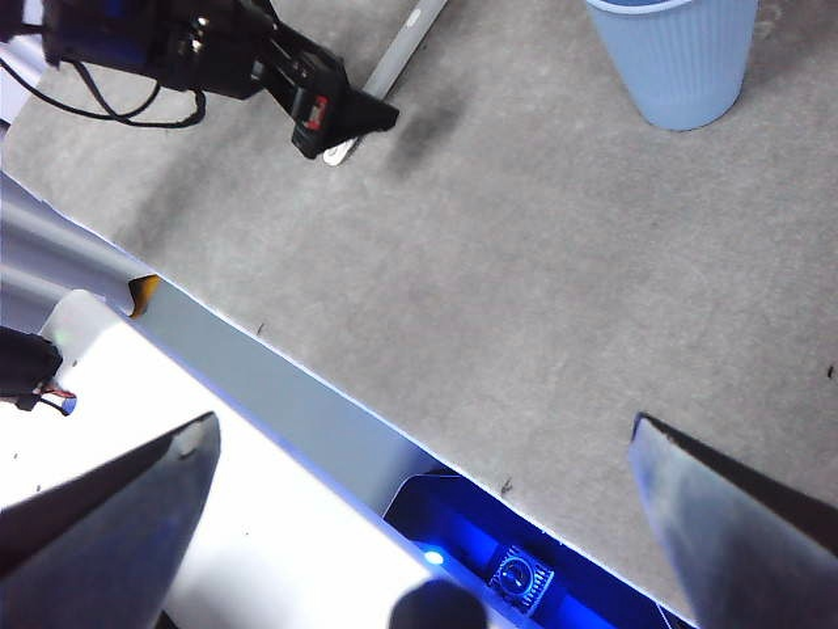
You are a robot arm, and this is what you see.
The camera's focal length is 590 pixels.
> Does the handle at (407, 39) fail to be nearer the lens than the cup at (674, 58)? Answer in JSON.
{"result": "yes"}
> Right or left: which direction should I push the cup at (674, 58) to close its gap with the photo's centre line? Answer in JSON.
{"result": "left"}
> Consider two statements: the handle at (407, 39) is to the right of the cup at (674, 58), and the handle at (407, 39) is to the left of the cup at (674, 58). Which statement holds, the first claim or the second claim? Answer in JSON.
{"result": "the second claim"}
